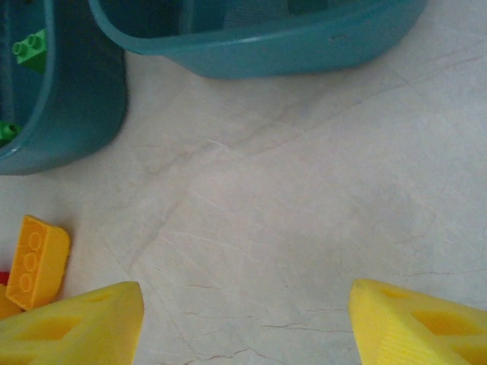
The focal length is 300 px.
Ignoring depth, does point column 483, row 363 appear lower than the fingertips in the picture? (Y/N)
Y
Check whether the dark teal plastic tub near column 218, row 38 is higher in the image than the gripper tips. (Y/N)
Y
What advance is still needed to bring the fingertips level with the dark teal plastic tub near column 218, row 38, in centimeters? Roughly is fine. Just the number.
6
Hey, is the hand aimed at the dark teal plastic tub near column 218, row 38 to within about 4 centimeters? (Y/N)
N
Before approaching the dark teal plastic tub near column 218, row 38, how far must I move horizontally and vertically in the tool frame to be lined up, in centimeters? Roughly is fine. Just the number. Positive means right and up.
[-1, 7]
